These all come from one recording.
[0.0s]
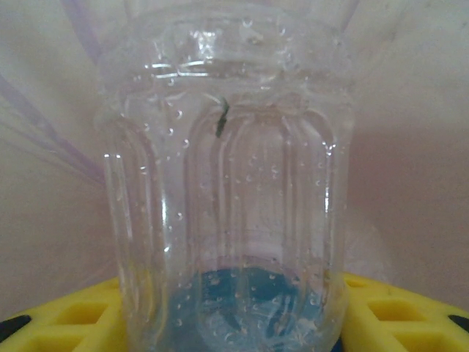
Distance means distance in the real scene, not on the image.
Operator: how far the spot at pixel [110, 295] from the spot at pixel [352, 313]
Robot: ~6.3 centimeters
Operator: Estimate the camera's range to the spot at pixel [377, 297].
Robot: ~7.2 centimeters
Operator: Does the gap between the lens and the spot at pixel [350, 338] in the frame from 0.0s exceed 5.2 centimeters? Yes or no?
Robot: yes
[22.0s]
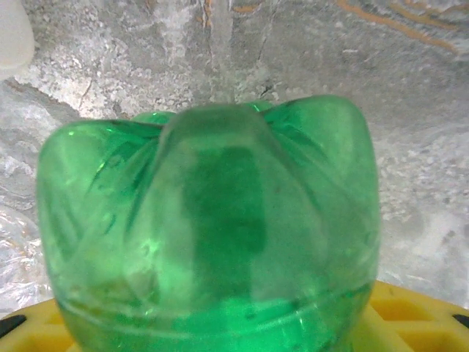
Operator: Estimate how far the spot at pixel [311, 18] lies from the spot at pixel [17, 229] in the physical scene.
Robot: ~13.1 centimeters
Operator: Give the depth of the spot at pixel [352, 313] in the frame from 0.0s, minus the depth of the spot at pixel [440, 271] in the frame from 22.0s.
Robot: -2.2 centimeters
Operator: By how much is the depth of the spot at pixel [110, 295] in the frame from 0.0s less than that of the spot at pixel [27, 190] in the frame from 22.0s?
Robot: 3.2 centimeters
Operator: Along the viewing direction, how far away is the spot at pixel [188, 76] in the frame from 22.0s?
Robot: ~9.1 centimeters
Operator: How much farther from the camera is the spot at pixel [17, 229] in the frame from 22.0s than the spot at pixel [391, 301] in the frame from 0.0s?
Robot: 4.1 centimeters
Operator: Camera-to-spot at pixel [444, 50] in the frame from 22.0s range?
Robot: ~8.2 centimeters
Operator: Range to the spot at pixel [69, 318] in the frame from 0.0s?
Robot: ~7.2 centimeters
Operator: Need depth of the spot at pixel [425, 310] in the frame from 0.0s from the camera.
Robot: ~6.9 centimeters
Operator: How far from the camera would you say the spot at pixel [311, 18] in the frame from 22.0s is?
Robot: ~8.4 centimeters
